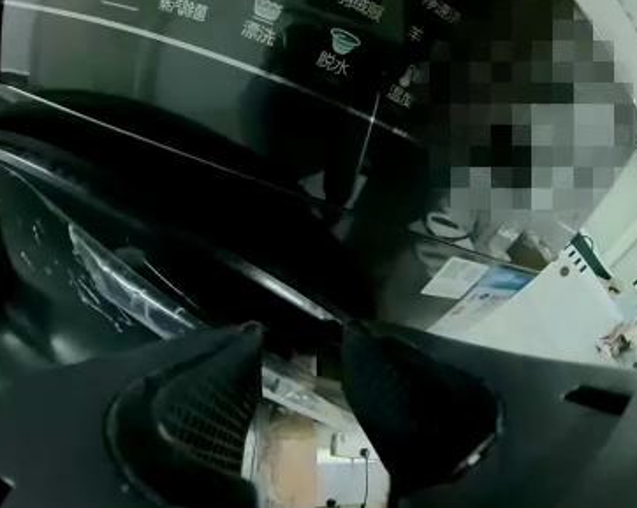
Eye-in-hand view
The spot at column 291, row 7: more than 10 centimetres from the lens or not? (Y/N)
N.
Please estimate how far the spot at column 106, row 21 lies from the spot at column 363, row 39. No need to be exact. Write numbers in words.
Ten centimetres.
Give me the range from the camera to the spot at column 161, row 43. No need to be exact. Write numbers in words.
Seven centimetres.
At what distance from the camera does the spot at column 199, row 50 appear? No need to be exact. Write numbers in words.
Seven centimetres.
Estimate depth: the spot at column 412, row 90. No need to be exact. Write numbers in words.
Eight centimetres.
the camera and the spot at column 363, row 39 less than 20 centimetres apart? (Y/N)
Y.
